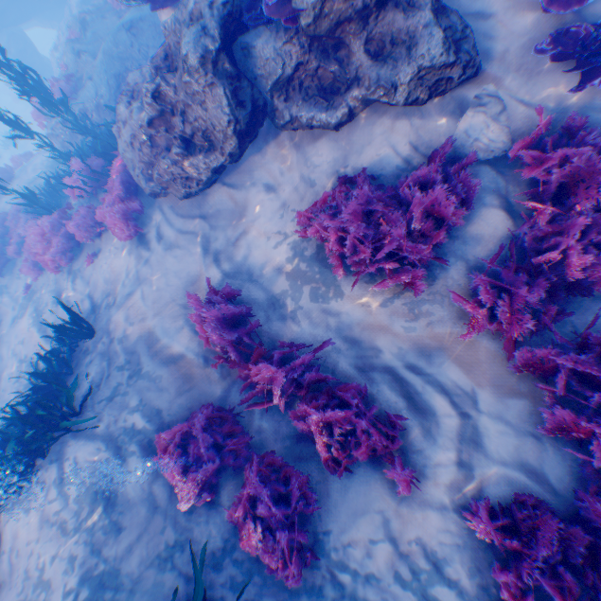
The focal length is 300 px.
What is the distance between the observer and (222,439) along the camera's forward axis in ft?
15.5

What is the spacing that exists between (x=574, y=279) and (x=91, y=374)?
8.14m

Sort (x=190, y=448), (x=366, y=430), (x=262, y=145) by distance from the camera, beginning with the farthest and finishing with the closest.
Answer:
(x=262, y=145) > (x=190, y=448) > (x=366, y=430)

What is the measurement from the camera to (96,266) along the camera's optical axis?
8309mm

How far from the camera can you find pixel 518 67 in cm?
428

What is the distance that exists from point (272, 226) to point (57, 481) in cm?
566

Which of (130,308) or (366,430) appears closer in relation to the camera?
(366,430)

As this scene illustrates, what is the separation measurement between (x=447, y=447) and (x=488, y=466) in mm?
440

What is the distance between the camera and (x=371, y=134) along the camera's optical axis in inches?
193

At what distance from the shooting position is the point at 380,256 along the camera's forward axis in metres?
4.35

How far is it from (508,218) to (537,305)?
1.31 m

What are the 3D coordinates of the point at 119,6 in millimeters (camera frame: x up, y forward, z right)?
(12015, 12358, -7386)

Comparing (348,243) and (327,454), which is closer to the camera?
(327,454)

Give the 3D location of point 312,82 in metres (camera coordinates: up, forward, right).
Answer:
(3.70, 5.15, 0.21)

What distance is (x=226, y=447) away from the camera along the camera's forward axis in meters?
4.33

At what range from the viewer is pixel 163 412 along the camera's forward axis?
16.6 feet

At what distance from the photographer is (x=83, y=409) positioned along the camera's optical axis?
5.54m

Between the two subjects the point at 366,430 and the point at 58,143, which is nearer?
the point at 366,430

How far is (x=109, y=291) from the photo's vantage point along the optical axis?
7404mm

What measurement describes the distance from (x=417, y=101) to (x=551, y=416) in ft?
14.7

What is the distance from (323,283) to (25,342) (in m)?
9.39

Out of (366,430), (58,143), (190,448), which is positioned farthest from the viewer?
(58,143)

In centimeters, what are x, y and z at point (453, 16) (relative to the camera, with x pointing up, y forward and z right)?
(394, 421, 212)
